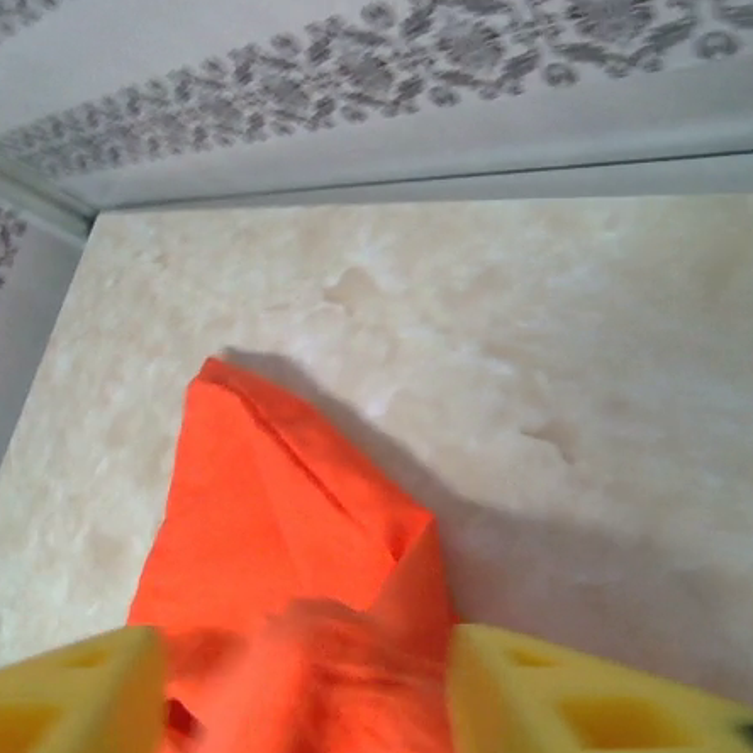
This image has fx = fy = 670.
Query: Say how far the tool tip is from the orange cloth located at <294, 584>. In millimeters, please. Roughly is fine.
Result: 242 mm
